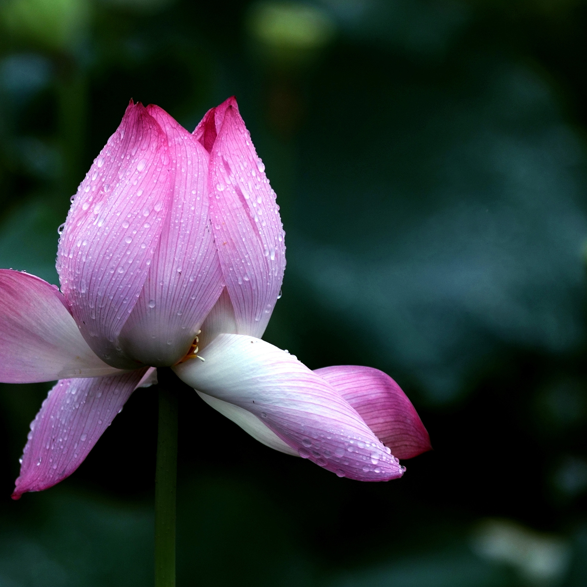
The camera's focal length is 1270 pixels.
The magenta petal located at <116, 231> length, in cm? ~9.0 cm.
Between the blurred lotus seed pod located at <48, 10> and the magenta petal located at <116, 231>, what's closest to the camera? The magenta petal.
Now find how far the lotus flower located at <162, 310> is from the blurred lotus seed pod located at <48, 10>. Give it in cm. ~88.9 cm.
